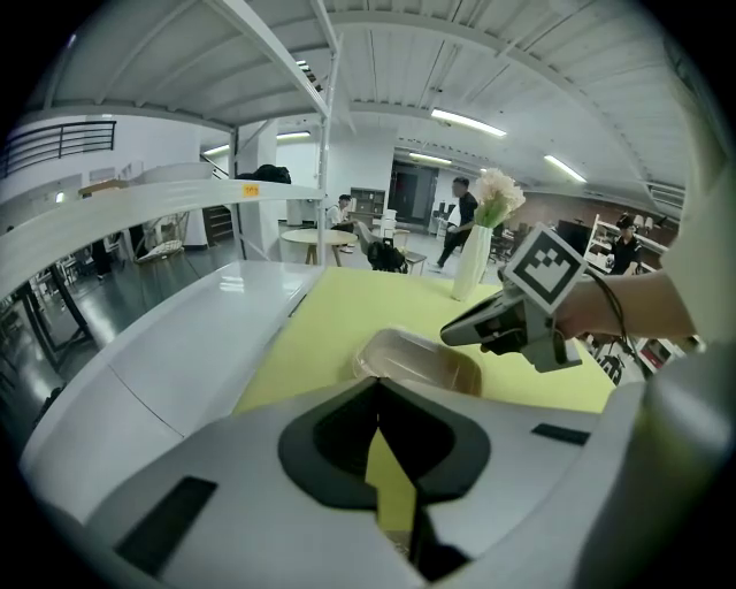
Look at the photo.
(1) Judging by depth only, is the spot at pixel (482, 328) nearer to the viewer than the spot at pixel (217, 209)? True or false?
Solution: True
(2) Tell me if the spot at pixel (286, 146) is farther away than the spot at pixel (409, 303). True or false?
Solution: True
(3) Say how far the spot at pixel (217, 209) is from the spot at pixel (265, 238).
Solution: 335.5 cm
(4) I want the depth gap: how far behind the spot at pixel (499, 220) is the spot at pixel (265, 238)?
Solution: 68.6 cm
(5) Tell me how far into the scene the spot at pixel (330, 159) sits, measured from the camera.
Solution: 361.4 cm
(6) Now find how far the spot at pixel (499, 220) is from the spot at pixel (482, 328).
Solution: 35.3 cm
